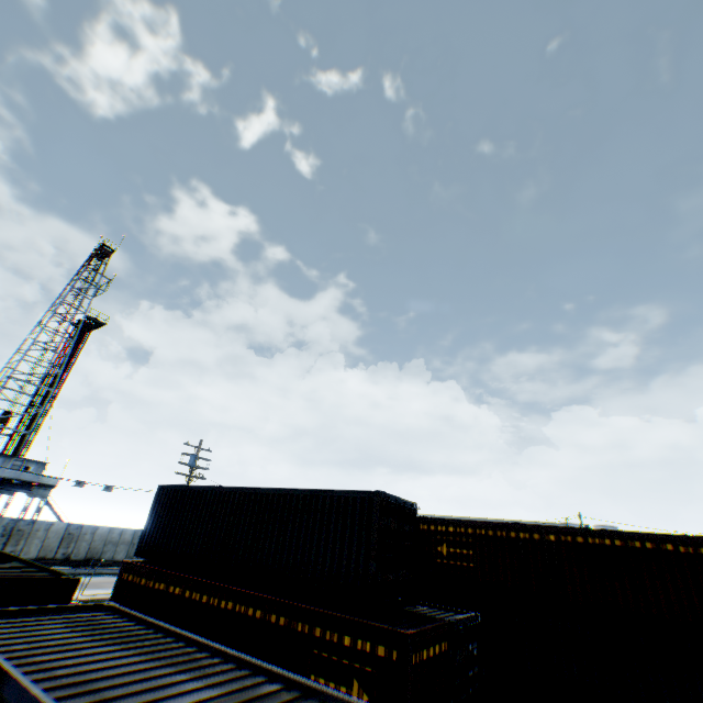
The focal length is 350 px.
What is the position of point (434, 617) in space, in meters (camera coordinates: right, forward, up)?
(2.24, 9.50, -7.20)

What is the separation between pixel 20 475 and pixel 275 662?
3640cm

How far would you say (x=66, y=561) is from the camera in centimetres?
3064

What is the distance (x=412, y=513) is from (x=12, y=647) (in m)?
10.1

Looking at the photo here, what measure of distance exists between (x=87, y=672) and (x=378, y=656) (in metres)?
5.85

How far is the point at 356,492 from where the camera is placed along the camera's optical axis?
11094mm

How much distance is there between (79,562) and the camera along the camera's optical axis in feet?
103

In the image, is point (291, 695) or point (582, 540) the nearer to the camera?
point (291, 695)

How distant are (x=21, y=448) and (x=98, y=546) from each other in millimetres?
12742

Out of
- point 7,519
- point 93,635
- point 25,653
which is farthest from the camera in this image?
point 7,519

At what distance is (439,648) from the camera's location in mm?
8672

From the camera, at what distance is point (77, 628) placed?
18.5 ft

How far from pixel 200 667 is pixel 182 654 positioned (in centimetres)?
60

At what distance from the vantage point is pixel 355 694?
24.9 feet

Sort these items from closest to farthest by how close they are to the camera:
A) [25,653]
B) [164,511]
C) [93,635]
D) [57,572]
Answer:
1. [25,653]
2. [93,635]
3. [57,572]
4. [164,511]

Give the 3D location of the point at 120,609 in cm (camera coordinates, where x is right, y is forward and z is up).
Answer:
(-445, 676, -496)

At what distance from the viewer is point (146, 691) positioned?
3930 millimetres

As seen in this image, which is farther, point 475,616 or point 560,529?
point 560,529

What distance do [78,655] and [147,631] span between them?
1474mm

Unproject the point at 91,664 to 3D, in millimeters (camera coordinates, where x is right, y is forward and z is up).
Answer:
(-3256, 4406, -3917)

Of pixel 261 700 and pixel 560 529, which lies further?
pixel 560 529

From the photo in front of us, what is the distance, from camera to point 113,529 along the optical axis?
34031mm

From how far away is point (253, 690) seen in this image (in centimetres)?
421
